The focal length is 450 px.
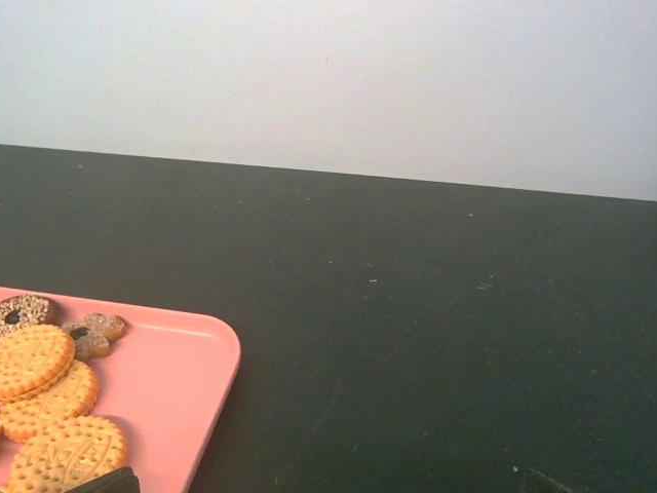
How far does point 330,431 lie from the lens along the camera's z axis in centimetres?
22.8

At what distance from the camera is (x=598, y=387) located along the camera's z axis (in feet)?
0.827

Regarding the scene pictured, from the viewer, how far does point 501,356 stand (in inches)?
10.64

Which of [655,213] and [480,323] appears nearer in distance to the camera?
[480,323]

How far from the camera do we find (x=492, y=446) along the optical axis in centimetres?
22.2

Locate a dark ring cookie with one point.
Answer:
(12, 316)

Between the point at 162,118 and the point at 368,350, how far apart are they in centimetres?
38.5

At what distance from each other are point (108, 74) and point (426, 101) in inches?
13.87

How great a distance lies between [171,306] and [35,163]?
1.060 feet

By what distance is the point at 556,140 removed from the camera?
0.447 metres

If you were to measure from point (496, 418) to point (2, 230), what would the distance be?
41.4 cm

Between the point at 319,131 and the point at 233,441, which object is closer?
the point at 233,441

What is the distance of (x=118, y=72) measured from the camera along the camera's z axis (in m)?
0.490

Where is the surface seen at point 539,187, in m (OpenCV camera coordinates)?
(0.225, -0.063, 0.475)

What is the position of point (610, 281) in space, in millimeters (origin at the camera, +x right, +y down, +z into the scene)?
(209, 26, 330)

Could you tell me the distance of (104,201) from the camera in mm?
423

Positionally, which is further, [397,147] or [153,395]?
[397,147]

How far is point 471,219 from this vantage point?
0.403 meters
